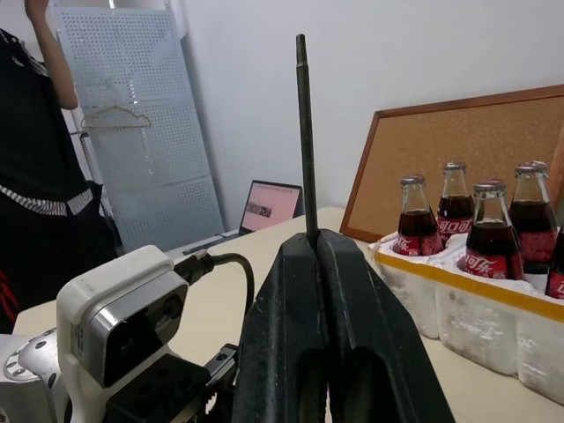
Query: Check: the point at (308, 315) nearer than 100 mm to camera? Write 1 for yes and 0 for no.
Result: 1
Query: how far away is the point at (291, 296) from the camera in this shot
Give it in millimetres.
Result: 67
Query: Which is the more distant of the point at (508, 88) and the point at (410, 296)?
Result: point at (508, 88)
